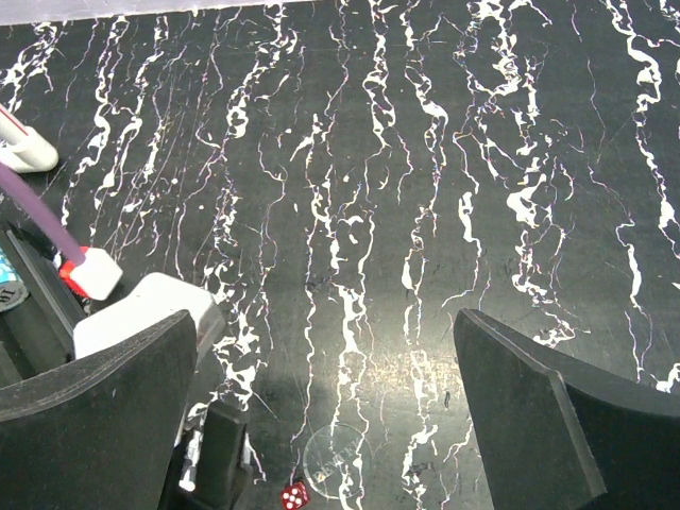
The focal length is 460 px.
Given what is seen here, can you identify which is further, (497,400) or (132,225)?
(132,225)

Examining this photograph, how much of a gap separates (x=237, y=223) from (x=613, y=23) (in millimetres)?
464

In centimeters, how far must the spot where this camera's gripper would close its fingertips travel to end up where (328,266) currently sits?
29.7

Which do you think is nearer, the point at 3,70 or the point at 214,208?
the point at 214,208

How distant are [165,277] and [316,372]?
0.22 metres

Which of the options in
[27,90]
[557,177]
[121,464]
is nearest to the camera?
[121,464]

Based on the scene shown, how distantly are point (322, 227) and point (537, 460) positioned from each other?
38.0cm

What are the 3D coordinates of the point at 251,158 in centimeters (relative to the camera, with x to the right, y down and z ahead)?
(-9.7, -10.4, 50.1)

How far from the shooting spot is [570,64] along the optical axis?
1.627 feet

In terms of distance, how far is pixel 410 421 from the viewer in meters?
0.39

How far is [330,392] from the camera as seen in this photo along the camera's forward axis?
0.40 meters

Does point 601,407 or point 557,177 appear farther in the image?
point 557,177

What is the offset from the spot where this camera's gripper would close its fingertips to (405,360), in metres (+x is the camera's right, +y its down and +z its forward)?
(0.061, 0.072, 0.255)

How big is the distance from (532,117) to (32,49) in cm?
64.1

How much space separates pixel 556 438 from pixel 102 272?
0.43 metres

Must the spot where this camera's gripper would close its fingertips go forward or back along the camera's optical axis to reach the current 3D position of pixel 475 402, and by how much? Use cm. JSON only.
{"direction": "back", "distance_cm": 2.1}

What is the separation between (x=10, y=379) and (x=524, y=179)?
1.647 ft

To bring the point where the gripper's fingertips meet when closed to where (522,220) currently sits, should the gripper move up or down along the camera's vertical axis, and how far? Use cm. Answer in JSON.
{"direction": "up", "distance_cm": 5.3}

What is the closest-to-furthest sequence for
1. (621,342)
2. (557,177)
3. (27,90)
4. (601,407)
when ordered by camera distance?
(601,407) < (621,342) < (557,177) < (27,90)

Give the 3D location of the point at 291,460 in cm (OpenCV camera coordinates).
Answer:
(-4.1, 17.4, 38.6)

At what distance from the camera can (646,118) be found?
0.46 meters

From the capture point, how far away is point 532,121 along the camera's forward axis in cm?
47.6

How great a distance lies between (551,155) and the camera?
459mm

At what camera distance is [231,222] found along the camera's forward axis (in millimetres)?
475

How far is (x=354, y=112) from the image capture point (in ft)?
1.66

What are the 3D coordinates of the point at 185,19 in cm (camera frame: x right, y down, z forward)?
(-20.1, -30.5, 59.3)

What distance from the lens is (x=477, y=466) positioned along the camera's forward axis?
367 millimetres
